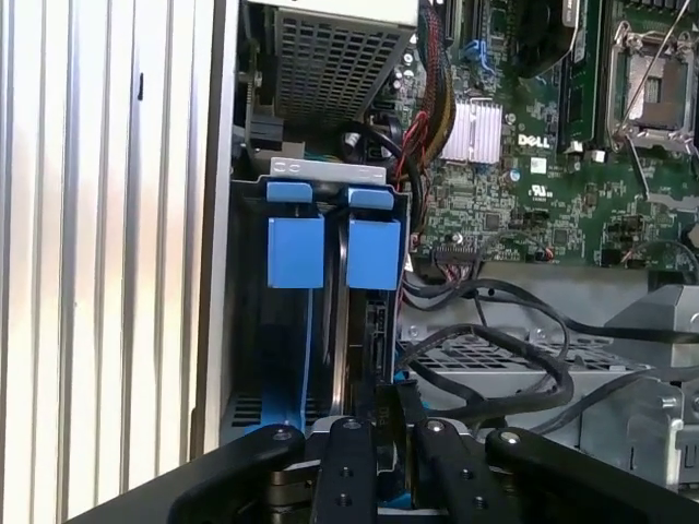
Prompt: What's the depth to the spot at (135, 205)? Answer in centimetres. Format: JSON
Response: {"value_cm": 29.8}

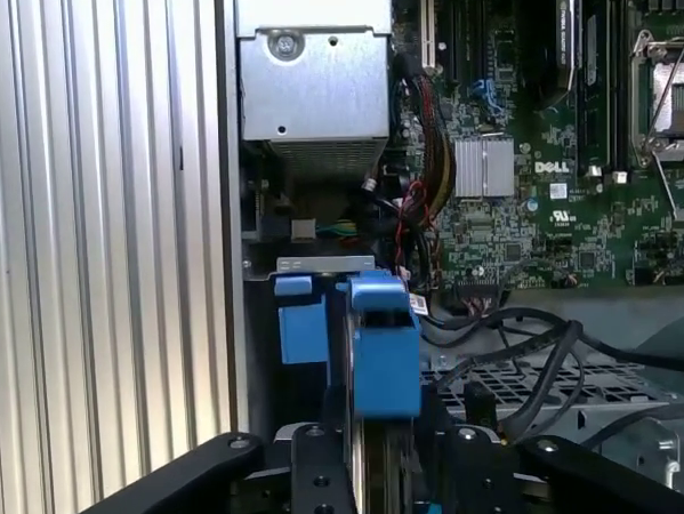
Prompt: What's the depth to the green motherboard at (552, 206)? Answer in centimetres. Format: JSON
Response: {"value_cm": 34.0}

